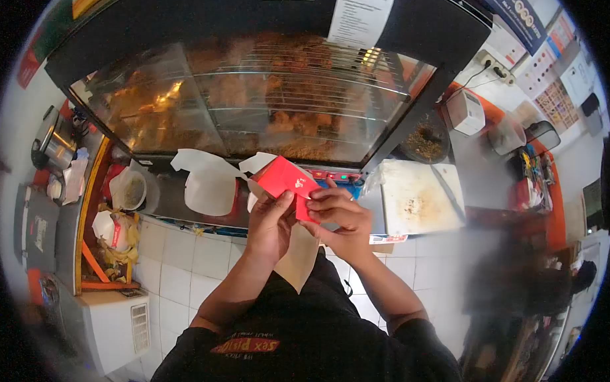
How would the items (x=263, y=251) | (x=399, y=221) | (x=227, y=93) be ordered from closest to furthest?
(x=263, y=251) < (x=227, y=93) < (x=399, y=221)

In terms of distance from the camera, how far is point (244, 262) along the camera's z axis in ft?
1.046

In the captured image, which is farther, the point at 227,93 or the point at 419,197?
the point at 419,197

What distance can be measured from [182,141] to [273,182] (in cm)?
47.1

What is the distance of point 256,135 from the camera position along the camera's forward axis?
2.040 ft

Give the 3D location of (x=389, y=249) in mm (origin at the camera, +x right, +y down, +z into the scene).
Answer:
(555, 384, 1221)

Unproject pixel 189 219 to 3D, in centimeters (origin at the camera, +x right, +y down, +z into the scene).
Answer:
(-57.5, 14.7, 89.4)

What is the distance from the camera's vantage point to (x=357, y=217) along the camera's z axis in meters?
0.290

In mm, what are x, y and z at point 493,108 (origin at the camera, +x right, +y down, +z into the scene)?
(1153, -488, 755)

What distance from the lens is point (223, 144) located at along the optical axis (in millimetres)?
585

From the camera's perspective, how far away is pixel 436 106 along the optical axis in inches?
32.54

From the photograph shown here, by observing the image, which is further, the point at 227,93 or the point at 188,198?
the point at 188,198

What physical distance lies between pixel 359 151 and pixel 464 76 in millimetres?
889

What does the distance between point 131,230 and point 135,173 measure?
2.805ft

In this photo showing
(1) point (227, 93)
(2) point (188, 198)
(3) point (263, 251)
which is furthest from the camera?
(2) point (188, 198)

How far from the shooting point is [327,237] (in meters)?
0.300

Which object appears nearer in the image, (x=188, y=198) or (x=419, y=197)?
(x=188, y=198)

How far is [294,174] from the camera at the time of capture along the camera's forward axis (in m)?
0.332

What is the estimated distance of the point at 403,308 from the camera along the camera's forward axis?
1.051 feet

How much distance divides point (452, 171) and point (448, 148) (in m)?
0.108

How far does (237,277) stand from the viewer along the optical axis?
1.063 ft

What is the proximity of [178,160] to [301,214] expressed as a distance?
19.19 inches

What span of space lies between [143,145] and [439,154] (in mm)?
1209
